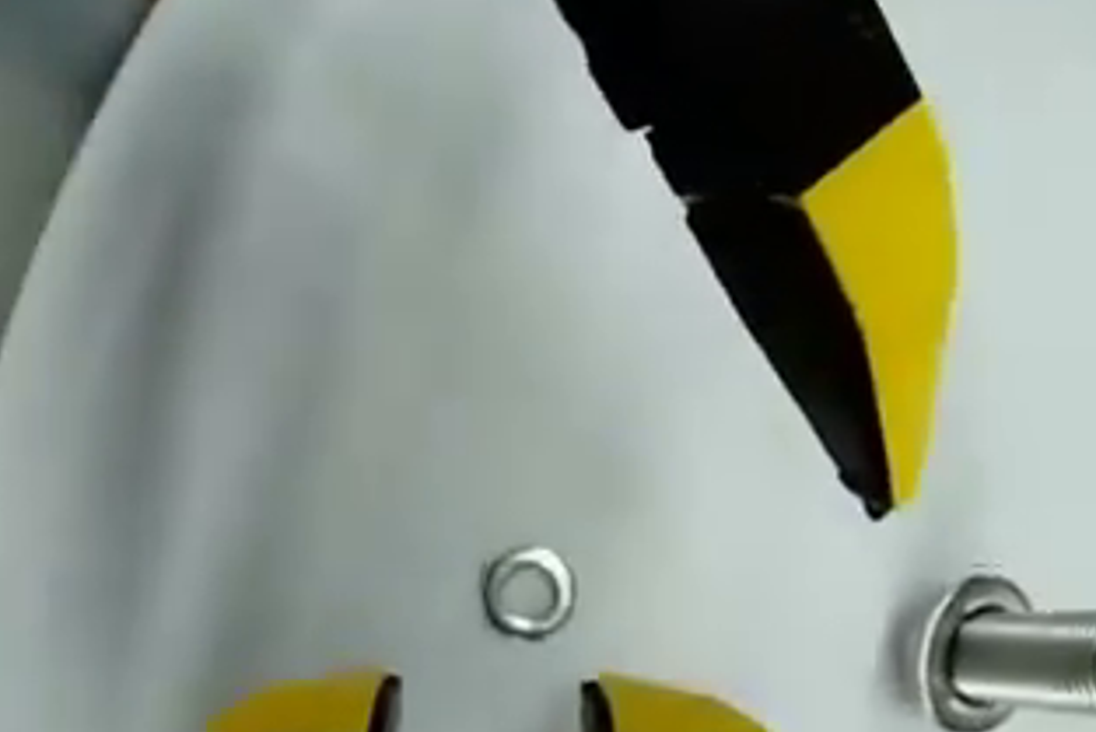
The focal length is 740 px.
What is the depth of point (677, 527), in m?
0.15
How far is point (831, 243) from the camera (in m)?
0.07
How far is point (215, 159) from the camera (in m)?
0.18
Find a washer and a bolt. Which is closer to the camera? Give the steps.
Washer: at (526, 593), depth ~ 14.5 cm
Bolt: at (1027, 663), depth ~ 9.8 cm
Comparison: 9.8 < 14.5
Closer to the camera: bolt
